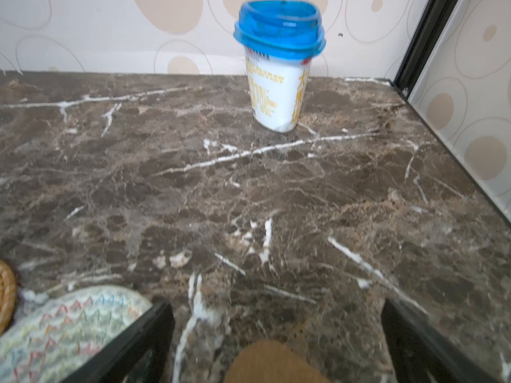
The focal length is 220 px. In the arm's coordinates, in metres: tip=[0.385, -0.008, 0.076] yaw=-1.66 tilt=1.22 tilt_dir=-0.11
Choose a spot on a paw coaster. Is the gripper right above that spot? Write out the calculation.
Paw coaster: pixel (270, 361)
Spot straight below the gripper: (274, 341)
Gap right in the image ≈ -0.002 m
Gap up in the image ≈ -0.009 m
Image right, in the arm's axes = (cos(yaw), sin(yaw)) = (cos(-1.66), sin(-1.66)) = (-0.089, -0.996)
Image up, in the arm's axes = (-sin(yaw), cos(yaw)) = (0.996, -0.089)
Move = gap right · image right + gap up · image up = -0.002 · (-0.089, -0.996) + (-0.009) · (0.996, -0.089) = (-0.009, 0.003) m
Target = tip + move = (0.385, -0.008) + (-0.009, 0.003) = (0.376, -0.005) m
Length of the move = √((-0.009)² + 0.003²) = 0.009 m
Lined up (within 0.02 m)? 0.009 < 0.02, so yes
